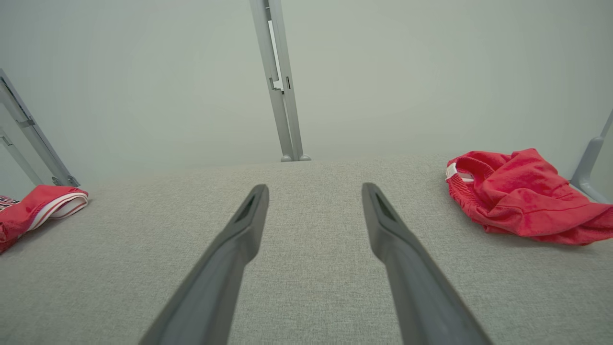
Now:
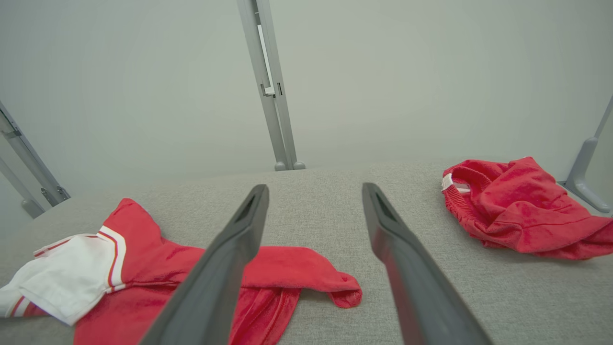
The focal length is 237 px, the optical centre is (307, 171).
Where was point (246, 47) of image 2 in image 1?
[256, 40]
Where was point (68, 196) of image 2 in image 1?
[78, 184]
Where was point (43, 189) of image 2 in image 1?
[54, 178]
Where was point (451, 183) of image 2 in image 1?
[455, 172]
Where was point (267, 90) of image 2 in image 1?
[275, 84]
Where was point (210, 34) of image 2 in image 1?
[221, 27]
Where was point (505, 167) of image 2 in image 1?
[508, 158]
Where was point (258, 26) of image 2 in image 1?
[269, 21]
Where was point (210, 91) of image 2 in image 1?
[219, 83]
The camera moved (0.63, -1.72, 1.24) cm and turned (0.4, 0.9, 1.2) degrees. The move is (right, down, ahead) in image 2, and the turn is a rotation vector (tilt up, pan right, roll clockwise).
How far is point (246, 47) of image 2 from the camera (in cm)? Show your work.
Same point in image 1: (256, 40)
Lens distortion: small
Corrected for the turn = (256, 40) rotated by (-0.4, -0.9, -1.2) degrees = (250, 43)
Shift in x = 250 − 246 = 4 px, too small to triangulate
Estimated depth ≈ 65.4 cm
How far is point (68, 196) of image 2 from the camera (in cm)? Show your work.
Same point in image 1: (78, 184)
Lens distortion: too large to triangulate
Estimated depth ≈ 98.9 cm
